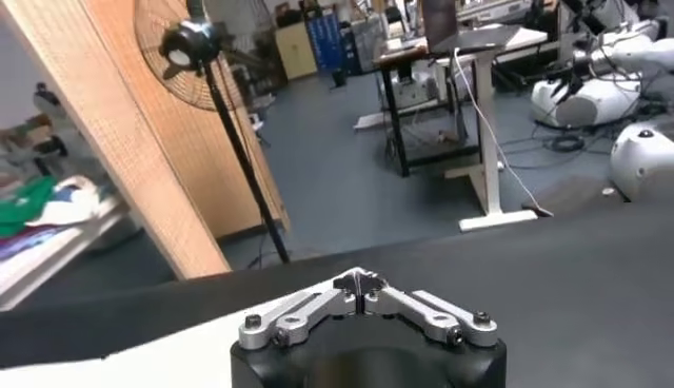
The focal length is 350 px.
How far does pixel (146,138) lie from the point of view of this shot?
I'd estimate 121.5cm.
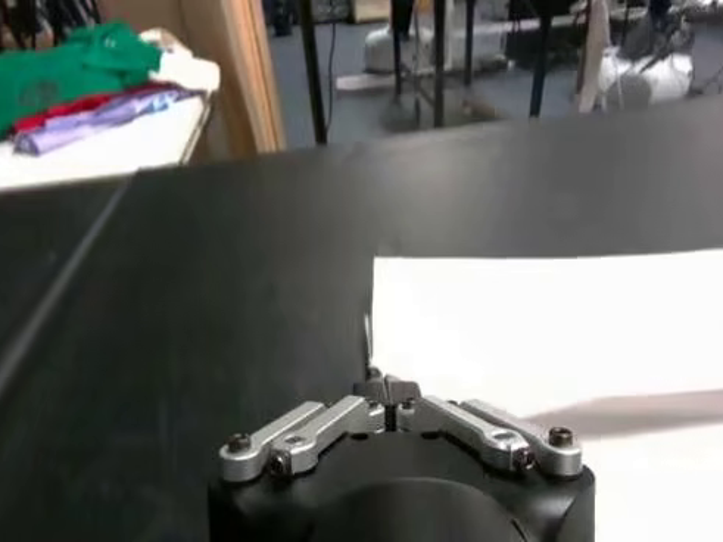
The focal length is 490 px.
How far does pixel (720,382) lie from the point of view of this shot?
I'd estimate 24.5cm.
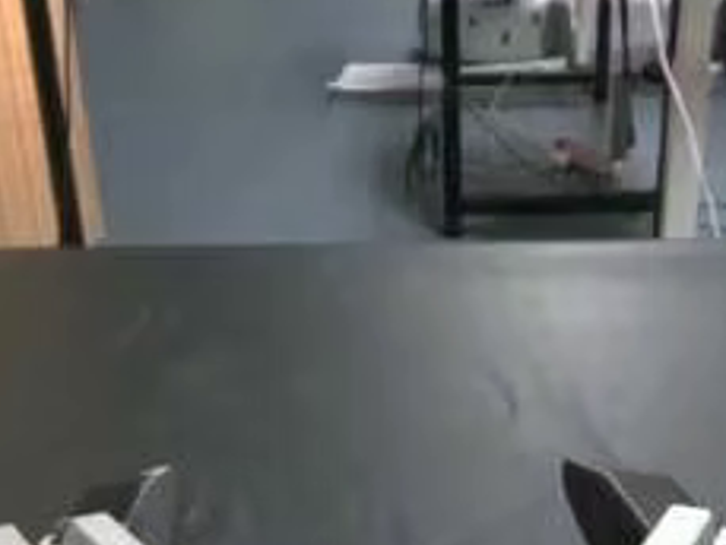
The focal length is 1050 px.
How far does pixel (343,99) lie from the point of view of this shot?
I'd estimate 351.0cm.
